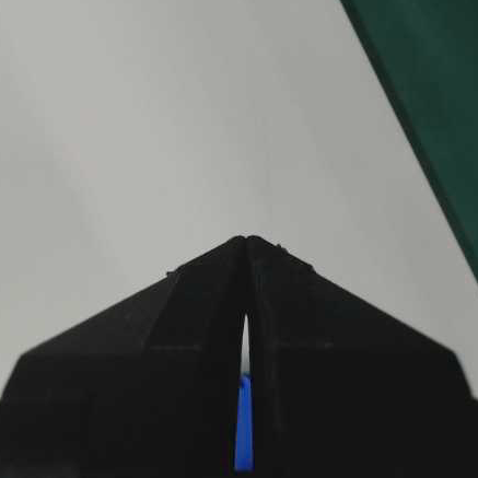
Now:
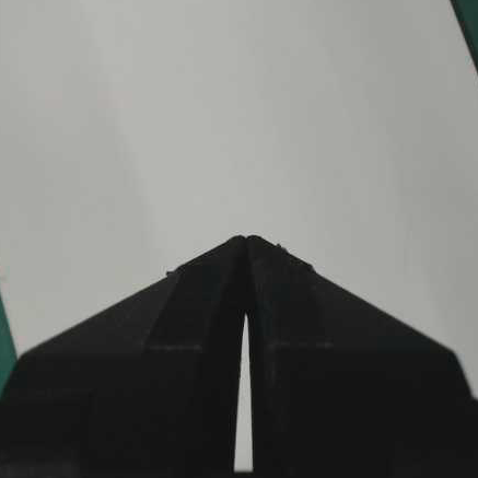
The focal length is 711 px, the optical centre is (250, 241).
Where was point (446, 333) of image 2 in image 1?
[322, 262]
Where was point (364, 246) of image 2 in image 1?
[226, 186]
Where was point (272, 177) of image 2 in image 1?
[118, 128]
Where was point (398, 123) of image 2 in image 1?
[244, 49]
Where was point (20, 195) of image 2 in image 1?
out of view
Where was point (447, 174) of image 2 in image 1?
[303, 97]
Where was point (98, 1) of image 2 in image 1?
out of view
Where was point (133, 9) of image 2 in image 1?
out of view
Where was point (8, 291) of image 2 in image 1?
out of view
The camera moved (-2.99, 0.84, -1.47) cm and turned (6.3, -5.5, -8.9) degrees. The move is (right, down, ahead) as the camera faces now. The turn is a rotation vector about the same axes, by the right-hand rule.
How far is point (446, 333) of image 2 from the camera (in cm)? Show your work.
Same point in image 1: (322, 262)
Lens distortion: small
With the camera's turn undone = (322, 262) rotated by (-6.3, 5.5, 8.9) degrees = (382, 358)
Disparity in x = 382 − 446 = -64 px
Pixels from centre = 382 − 250 = 132 px
Depth = (focal length × move right − pixels from centre × move ahead) / disparity = (711 × (-2.99) − 132 × (-1.47)) / (-64) = (-2125.89 − (-194.04)) / (-64) = -1931.85 / (-64) = 30.2 cm
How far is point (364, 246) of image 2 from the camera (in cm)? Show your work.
Same point in image 1: (226, 186)
Lens distortion: small
With the camera's turn undone = (226, 186) rotated by (-6.3, 5.5, 8.9) degrees = (297, 266)
Disparity in x = 297 − 364 = -67 px
Pixels from centre = 297 − 250 = 47 px
Depth = (focal length × move right − pixels from centre × move ahead) / disparity = (711 × (-2.99) − 47 × (-1.47)) / (-67) = (-2125.89 − (-69.09)) / (-67) = -2056.8 / (-67) = 30.7 cm
